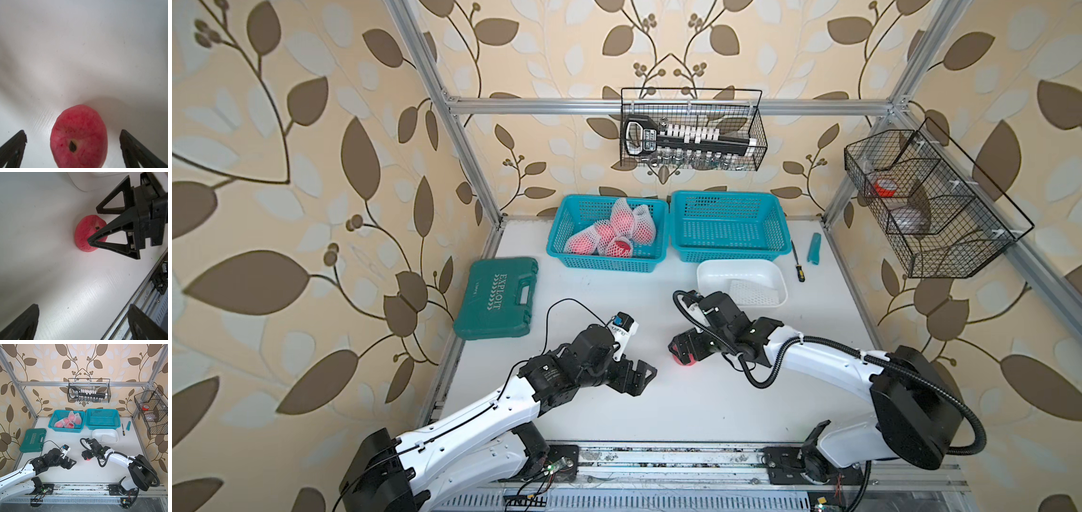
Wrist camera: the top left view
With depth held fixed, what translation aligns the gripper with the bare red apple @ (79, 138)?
Right: 0.8 cm, then down: 0.0 cm
